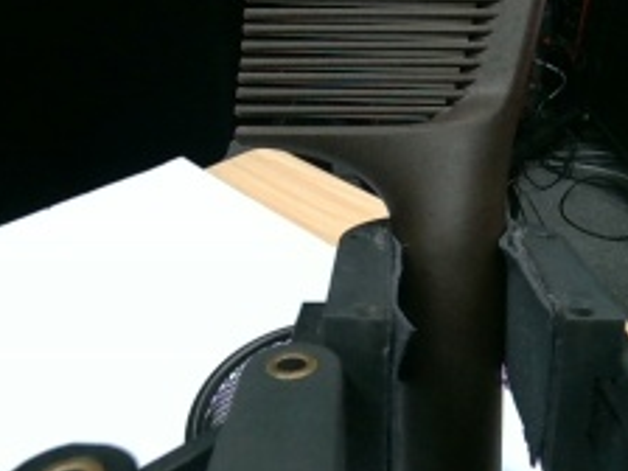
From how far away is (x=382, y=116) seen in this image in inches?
3.31

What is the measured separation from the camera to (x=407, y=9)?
84 mm

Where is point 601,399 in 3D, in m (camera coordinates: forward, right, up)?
(0.068, 0.034, -0.020)

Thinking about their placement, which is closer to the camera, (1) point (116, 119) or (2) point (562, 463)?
(2) point (562, 463)

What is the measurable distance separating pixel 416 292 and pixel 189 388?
28.4 cm

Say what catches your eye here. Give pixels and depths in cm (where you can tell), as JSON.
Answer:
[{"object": "comb", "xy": [391, 37], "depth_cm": 8.5}, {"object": "cup", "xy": [225, 396]}]

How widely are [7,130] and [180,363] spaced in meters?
0.580

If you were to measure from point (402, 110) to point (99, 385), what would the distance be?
0.315 meters

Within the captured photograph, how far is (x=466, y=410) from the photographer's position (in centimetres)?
8.6

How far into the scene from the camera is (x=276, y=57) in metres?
0.088

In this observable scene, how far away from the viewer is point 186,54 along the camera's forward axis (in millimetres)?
954

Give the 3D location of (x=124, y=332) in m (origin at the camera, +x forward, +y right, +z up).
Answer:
(0.386, -0.113, -0.058)

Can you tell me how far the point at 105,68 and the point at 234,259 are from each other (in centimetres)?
54.3

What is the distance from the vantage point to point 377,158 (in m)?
0.084

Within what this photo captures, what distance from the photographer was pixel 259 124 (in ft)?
0.293

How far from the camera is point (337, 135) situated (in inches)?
3.33

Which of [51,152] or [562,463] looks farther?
[51,152]

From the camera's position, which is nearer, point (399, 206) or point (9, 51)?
point (399, 206)
